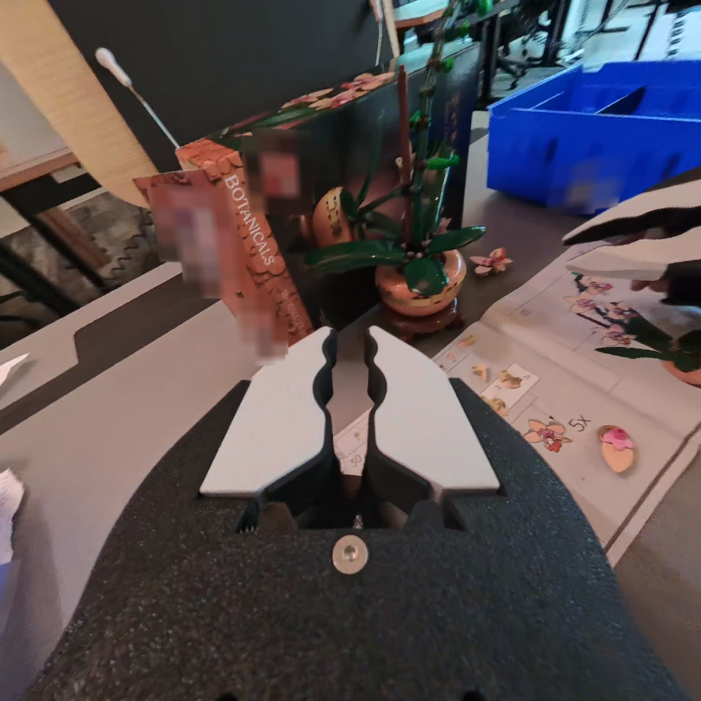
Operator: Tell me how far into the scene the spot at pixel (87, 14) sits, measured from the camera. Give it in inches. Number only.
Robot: 8.0
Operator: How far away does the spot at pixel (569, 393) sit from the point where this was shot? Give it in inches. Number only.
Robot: 9.4
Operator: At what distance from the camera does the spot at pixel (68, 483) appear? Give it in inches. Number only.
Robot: 10.9
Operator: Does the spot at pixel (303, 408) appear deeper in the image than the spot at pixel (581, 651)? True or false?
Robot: True
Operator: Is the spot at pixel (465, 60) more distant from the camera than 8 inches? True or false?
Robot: True
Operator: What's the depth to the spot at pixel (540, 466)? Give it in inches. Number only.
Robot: 2.6
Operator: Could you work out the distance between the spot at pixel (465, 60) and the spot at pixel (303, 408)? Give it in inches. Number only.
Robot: 12.8
